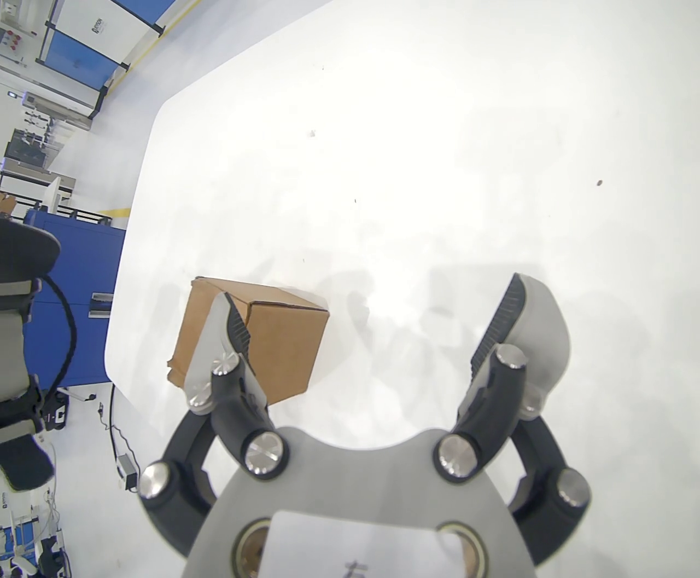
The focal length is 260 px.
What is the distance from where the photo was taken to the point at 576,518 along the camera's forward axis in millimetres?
57

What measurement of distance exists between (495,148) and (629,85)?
0.271 feet

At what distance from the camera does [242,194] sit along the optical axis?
1.100 ft

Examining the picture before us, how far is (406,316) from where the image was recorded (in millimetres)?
200

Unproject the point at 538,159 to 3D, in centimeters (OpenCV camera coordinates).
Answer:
(11.8, -7.8, 16.9)

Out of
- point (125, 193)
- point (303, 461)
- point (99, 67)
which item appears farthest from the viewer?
point (99, 67)

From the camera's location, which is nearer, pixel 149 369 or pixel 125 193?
pixel 149 369

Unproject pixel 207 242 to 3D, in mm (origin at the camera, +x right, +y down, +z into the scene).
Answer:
(-212, -52, 364)

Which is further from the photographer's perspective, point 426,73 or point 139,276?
point 139,276

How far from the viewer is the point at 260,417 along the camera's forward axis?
2.83 inches

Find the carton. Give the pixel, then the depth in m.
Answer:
(284,344), 0.190 m

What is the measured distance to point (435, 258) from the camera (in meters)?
0.195

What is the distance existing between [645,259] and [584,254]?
0.028 m

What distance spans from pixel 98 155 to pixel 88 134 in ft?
3.635

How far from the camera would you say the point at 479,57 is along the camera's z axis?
0.651 feet

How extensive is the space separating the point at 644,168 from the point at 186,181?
54.6cm

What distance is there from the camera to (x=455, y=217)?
0.630ft

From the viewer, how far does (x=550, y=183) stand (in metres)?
0.164
